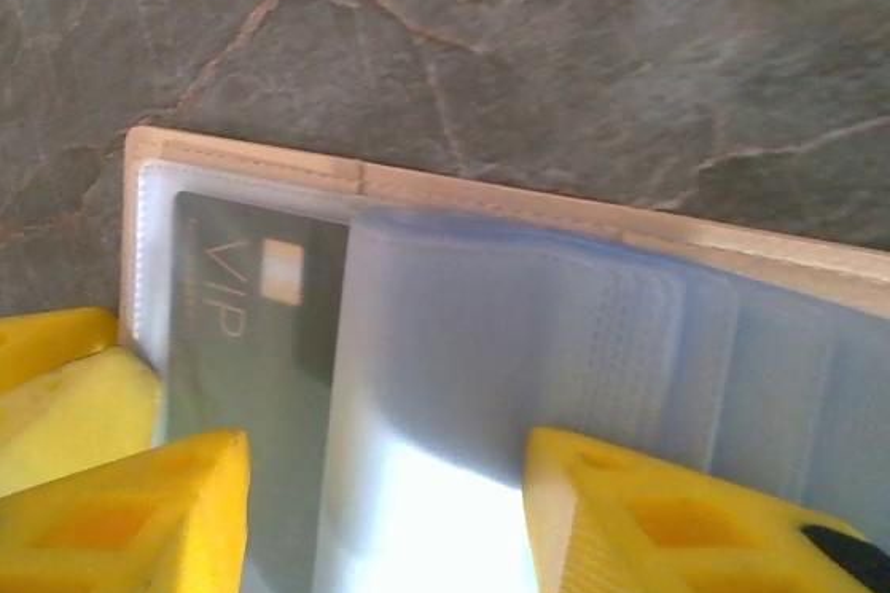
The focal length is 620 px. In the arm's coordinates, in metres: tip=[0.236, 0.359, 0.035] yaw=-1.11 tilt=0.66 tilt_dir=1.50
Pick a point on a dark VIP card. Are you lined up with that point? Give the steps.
Dark VIP card: pixel (258, 270)
Where the gripper would land, going straight down: (397, 452)
Offset right in the picture ≈ -0.035 m
Offset up in the picture ≈ 0.023 m
Picture right, in the arm's axes = (cos(yaw), sin(yaw)) = (cos(-1.11), sin(-1.11)) = (0.445, -0.896)
Picture up, in the arm's axes = (-sin(yaw), cos(yaw)) = (0.896, 0.445)
Move = offset right × picture right + offset up × picture up = -0.035 × (0.445, -0.896) + 0.023 × (0.896, 0.445) = (0.005, 0.042) m
Target = tip + move = (0.236, 0.359) + (0.005, 0.042) = (0.241, 0.401) m
Distance to move = √(0.005² + 0.042²) = 0.042 m
Lined up (within 0.02 m)? 0.042 ≥ 0.02, so no
